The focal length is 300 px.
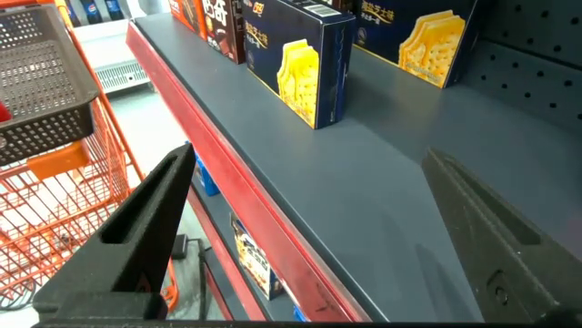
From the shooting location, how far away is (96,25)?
1.719 metres

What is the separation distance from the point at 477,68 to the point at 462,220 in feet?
1.220

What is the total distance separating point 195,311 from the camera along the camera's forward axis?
989 mm

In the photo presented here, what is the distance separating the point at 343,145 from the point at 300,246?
5.01 inches

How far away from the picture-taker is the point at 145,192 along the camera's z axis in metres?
0.094

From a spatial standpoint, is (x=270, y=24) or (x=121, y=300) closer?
(x=121, y=300)

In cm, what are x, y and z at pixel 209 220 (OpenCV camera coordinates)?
(-18.3, 13.3, 68.1)

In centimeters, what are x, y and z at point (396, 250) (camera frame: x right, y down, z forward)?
(8.6, 7.0, 24.0)

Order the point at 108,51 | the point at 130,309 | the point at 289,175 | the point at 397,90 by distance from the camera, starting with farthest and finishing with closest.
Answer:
the point at 108,51 → the point at 397,90 → the point at 289,175 → the point at 130,309

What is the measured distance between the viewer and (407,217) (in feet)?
0.855

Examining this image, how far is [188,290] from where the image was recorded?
3.316 feet

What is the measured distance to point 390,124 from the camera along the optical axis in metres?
0.348

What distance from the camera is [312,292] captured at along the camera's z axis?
243 millimetres

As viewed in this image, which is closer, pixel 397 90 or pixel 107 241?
pixel 107 241

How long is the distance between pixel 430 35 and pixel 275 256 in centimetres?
33.4

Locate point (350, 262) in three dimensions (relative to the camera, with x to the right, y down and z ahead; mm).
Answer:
(48, 78, 233)

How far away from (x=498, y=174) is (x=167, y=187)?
1.037 ft

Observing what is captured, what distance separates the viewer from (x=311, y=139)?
33.2 centimetres

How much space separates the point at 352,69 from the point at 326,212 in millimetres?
254

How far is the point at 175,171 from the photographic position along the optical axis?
0.339 ft

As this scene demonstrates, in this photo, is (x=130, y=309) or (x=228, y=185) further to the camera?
(x=228, y=185)

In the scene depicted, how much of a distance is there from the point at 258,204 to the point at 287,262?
0.204ft

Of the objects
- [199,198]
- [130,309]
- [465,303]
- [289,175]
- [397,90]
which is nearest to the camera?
[130,309]
